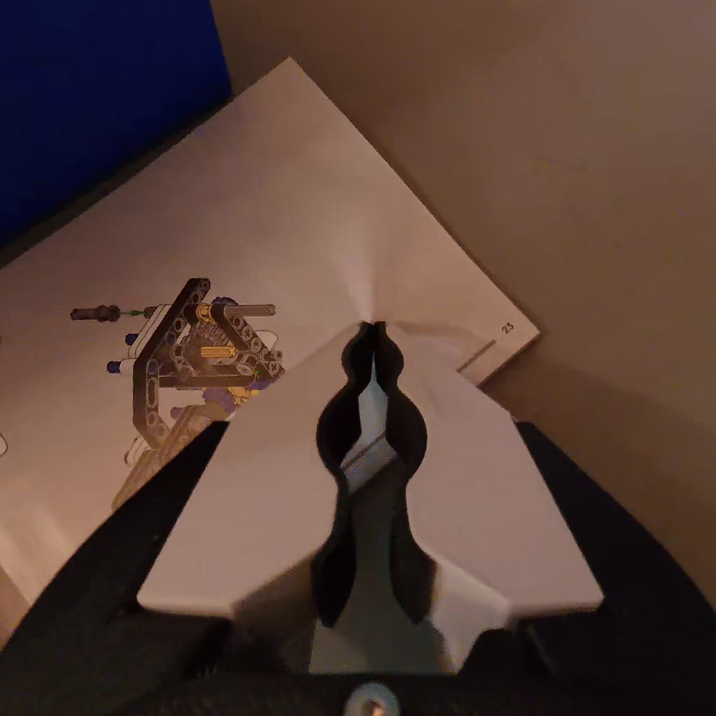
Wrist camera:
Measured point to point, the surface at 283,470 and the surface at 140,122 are 135 mm apart.
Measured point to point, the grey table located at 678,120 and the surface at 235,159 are 156 mm apart.
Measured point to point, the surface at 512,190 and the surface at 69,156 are 142 mm apart.
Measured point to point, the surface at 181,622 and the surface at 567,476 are 65 mm apart.
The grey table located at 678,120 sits 171 mm from the camera.
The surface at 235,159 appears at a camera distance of 171 mm.
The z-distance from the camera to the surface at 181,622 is 62 mm.
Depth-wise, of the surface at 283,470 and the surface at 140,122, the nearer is the surface at 283,470.
